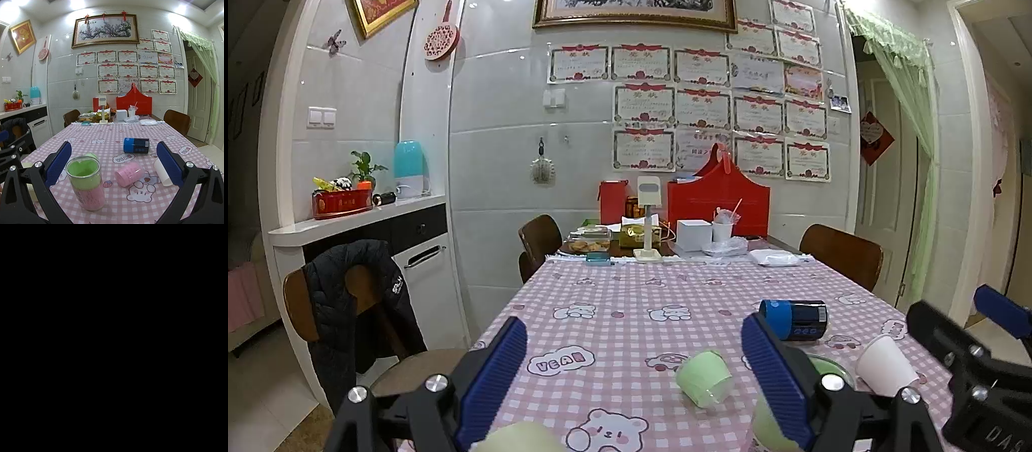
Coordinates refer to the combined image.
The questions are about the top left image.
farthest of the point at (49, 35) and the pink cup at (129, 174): point at (49, 35)
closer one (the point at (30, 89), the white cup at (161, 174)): white cup at (161, 174)
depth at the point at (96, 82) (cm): 135
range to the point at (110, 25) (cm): 116
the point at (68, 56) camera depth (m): 1.30
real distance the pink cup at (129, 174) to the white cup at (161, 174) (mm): 96
